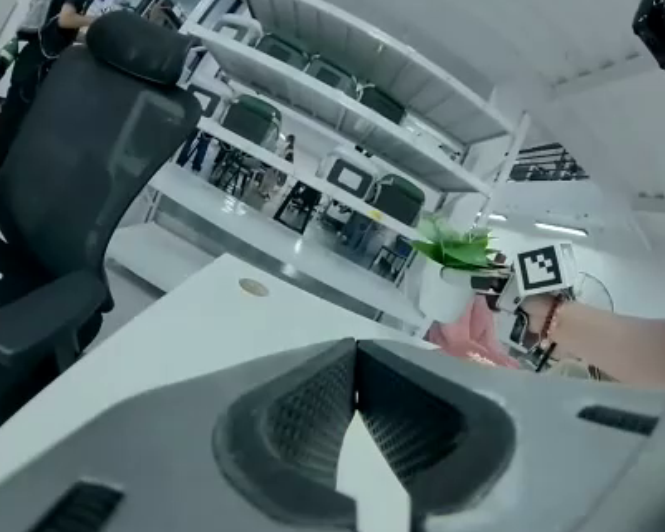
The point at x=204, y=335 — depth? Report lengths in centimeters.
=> 28.3
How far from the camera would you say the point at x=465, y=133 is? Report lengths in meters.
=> 1.460
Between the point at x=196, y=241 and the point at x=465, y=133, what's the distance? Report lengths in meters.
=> 2.124
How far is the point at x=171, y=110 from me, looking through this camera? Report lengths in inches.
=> 17.6
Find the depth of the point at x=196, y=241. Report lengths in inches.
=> 69.5
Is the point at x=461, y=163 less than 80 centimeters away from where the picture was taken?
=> No.
